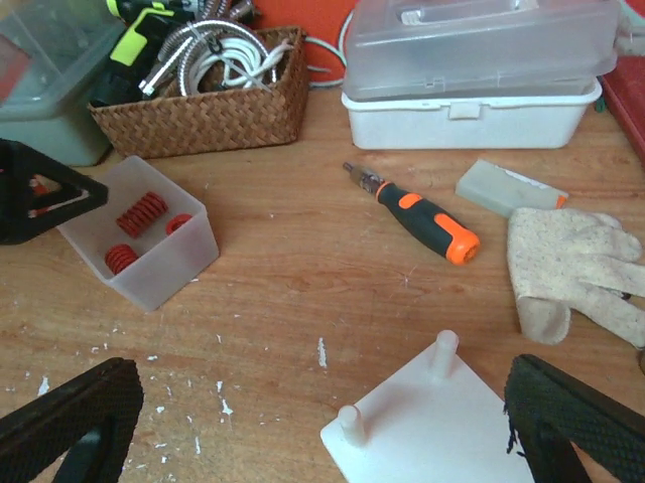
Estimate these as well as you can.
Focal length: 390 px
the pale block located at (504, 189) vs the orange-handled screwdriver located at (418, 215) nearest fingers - the orange-handled screwdriver
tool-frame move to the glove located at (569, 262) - 21.1 cm right, then 9.5 cm down, then 22.3 cm forward
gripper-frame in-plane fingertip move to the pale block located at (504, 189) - 18.2 cm right, then 6.1 cm down
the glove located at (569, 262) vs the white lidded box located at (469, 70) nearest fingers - the glove
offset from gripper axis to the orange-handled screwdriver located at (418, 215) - 8.9 cm right, then 7.6 cm down
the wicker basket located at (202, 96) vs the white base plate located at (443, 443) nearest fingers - the white base plate
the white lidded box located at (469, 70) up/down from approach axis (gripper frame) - 4.8 cm up
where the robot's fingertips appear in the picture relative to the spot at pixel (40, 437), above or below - above
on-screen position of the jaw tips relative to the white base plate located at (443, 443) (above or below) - above
